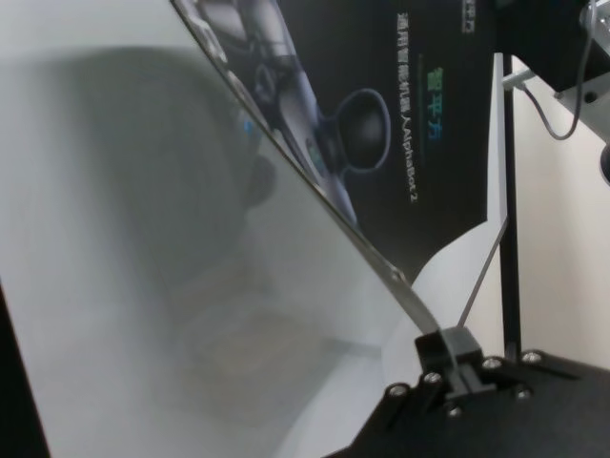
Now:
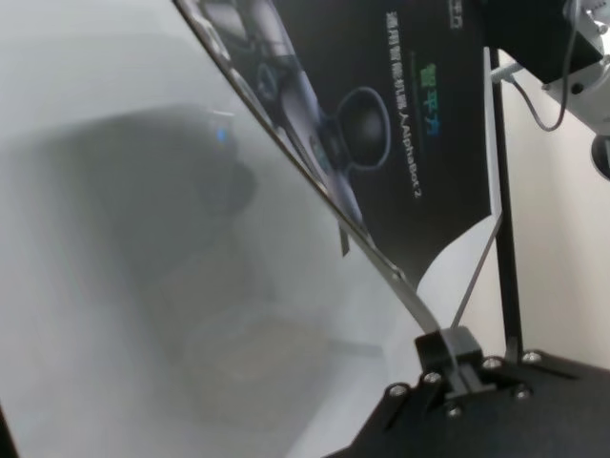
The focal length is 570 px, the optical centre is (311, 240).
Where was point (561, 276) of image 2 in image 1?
[563, 285]
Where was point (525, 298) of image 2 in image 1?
[526, 306]
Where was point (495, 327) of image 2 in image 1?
[494, 334]
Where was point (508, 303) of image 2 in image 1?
[509, 311]
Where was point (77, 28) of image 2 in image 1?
out of view
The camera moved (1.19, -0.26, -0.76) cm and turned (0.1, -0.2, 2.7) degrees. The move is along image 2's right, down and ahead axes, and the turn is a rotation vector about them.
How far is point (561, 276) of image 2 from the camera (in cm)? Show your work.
Same point in image 1: (563, 285)
Lens distortion: small
With the camera's turn undone = (563, 285) rotated by (-0.1, 0.2, -2.7) degrees = (567, 274)
Disparity in x = 567 - 561 = 6 px, too small to triangulate
Depth by eye ≈ 140.3 cm
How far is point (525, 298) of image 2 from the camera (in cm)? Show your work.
Same point in image 1: (526, 306)
Lens distortion: small
With the camera's turn undone = (526, 306) rotated by (-0.1, 0.2, -2.7) degrees = (531, 297)
Disparity in x = 531 - 525 = 6 px, too small to triangulate
Depth by eye ≈ 144.1 cm
